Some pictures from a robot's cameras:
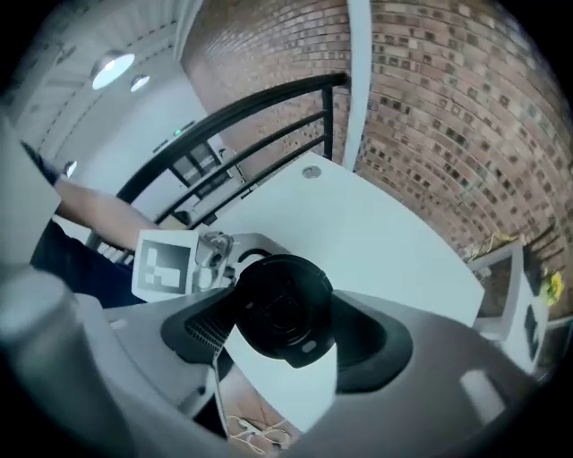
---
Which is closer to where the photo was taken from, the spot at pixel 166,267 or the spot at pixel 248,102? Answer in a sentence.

That's the spot at pixel 166,267.

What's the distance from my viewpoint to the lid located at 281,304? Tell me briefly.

Close to 95 mm.

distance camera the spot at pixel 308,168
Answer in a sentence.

I'd estimate 437 mm.

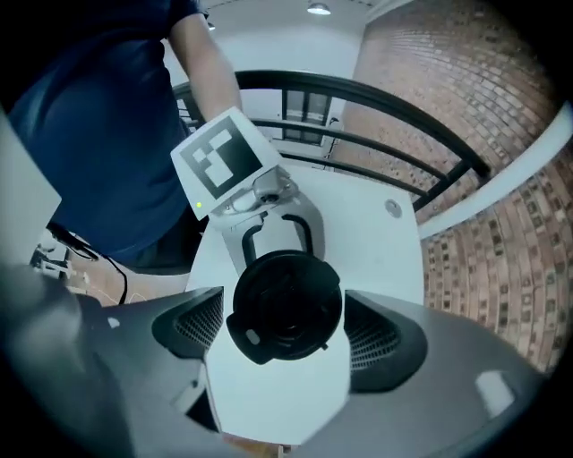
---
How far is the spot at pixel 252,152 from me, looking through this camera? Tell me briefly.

Maybe 105 mm.

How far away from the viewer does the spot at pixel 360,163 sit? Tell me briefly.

Roughly 1703 mm.

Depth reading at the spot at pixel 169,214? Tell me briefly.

About 242 mm.

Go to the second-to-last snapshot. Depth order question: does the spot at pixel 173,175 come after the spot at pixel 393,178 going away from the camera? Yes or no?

yes

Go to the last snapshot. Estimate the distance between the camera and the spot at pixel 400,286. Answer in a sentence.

It's about 253 mm away.

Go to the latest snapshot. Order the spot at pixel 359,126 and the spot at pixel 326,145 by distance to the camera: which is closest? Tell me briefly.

The spot at pixel 359,126, I think.

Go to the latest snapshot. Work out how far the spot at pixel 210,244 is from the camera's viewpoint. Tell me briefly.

Close to 296 mm.

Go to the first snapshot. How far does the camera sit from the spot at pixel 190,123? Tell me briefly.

About 2159 mm from the camera.

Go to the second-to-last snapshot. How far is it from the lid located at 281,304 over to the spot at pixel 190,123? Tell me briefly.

Straight line: 3719 mm.

